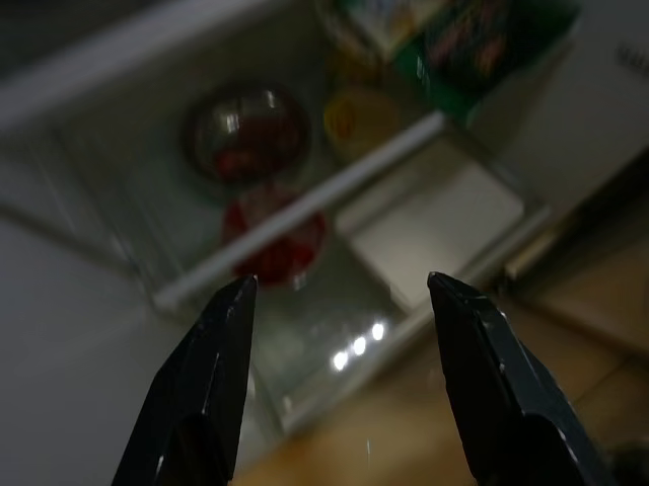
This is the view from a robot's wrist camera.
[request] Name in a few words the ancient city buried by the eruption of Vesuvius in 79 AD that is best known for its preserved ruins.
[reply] Pompeii, in Italy
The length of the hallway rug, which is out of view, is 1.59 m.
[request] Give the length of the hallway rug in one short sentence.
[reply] The hallway rug is 1.59 m long.
[request] Report the depth value at the spot at pixel (236, 218). Use inches. Answer in JSON.
[reply] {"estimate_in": 20.2}
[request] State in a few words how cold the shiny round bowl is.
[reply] Can't tell from the photo
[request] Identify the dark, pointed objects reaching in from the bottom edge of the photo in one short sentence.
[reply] They are the gripper's two black fingers.
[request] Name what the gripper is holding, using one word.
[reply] Nothing
